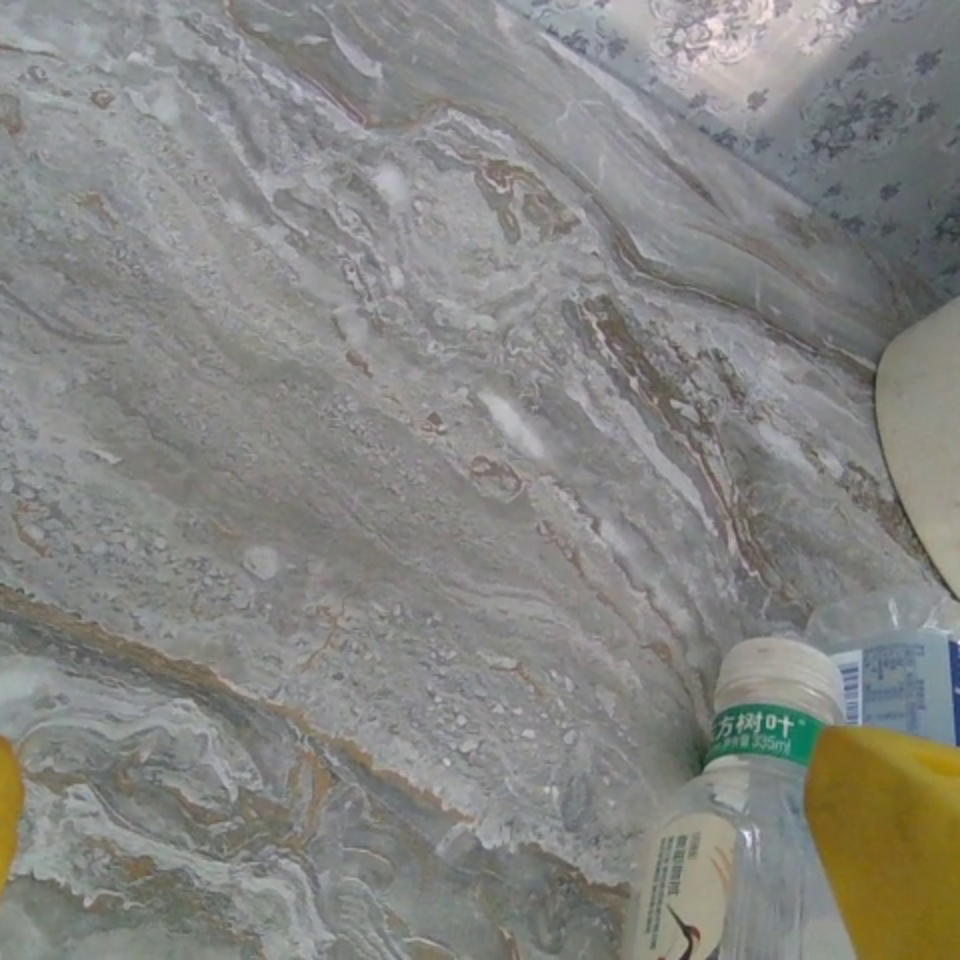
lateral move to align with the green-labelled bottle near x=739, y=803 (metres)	0.098 to the right
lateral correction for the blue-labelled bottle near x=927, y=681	right
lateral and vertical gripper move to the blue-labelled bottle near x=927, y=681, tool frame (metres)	0.174 to the right; 0.101 down
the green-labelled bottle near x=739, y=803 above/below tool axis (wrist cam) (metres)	0.112 down
